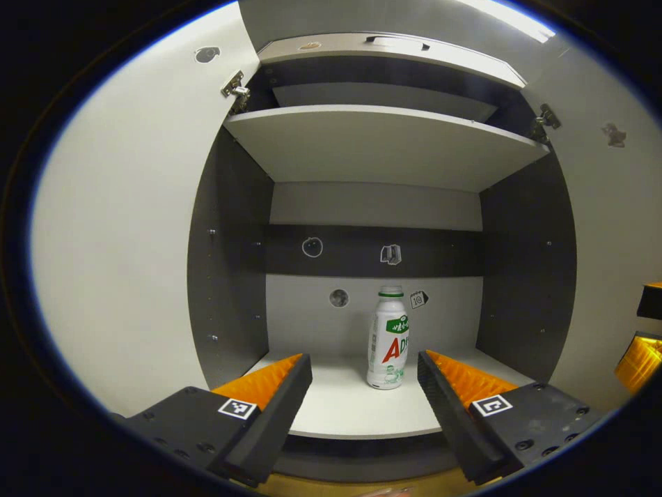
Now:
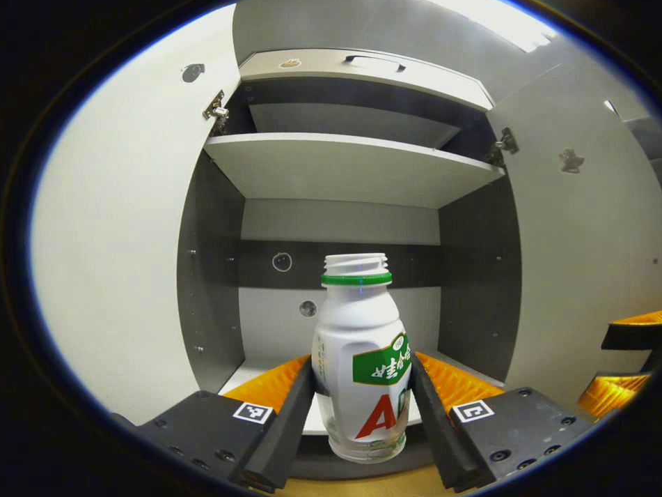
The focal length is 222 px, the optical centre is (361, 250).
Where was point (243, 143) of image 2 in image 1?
[266, 119]
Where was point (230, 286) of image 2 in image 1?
[257, 273]
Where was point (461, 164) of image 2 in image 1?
[504, 138]
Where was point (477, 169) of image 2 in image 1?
[520, 144]
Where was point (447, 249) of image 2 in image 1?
[489, 235]
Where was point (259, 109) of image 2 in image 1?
[283, 91]
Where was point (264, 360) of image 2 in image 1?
[284, 353]
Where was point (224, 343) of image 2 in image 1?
[246, 333]
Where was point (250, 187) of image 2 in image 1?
[278, 168]
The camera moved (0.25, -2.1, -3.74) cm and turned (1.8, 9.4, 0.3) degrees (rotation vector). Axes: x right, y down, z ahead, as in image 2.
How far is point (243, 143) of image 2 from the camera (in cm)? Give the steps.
Same point in image 1: (266, 119)
Lens distortion: too large to triangulate
Depth by eye ≈ 25.1 cm
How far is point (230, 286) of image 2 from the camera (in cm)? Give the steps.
Same point in image 1: (257, 273)
Lens distortion: too large to triangulate
Depth by eye ≈ 39.8 cm
